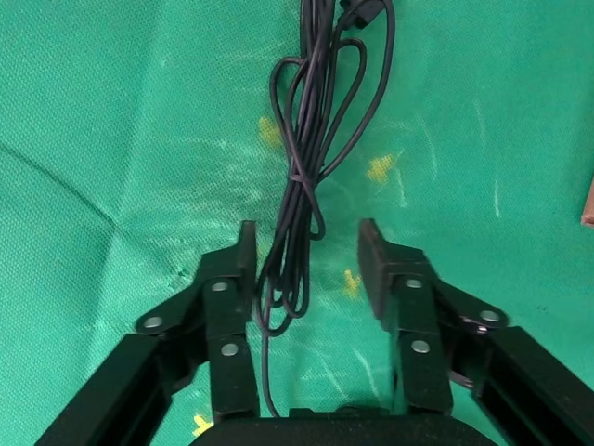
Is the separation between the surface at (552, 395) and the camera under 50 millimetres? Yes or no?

No.

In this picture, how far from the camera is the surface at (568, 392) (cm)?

8.3 centimetres.

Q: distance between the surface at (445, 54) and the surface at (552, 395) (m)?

0.169 metres.

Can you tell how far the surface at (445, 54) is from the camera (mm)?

202 millimetres.

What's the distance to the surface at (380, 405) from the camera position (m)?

0.229 metres.

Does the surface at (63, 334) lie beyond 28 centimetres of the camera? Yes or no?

No.

